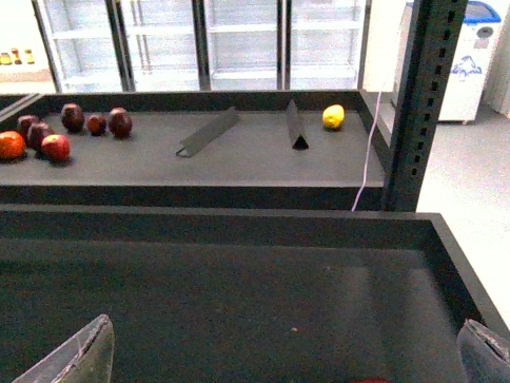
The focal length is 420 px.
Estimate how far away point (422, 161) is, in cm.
74.4
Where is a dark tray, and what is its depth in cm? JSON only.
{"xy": [247, 313], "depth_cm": 66.8}
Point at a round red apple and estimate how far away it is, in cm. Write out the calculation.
Location: (55, 145)
Endpoints: (42, 148), (70, 148)
Span in pixels = 70 - 42 = 28 px
True span ~ 7.3 cm
Depth = focal length * true span / span in pixels = 420 * 7.3 / 28 = 109.5 cm
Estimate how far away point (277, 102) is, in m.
1.48
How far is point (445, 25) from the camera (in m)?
0.61
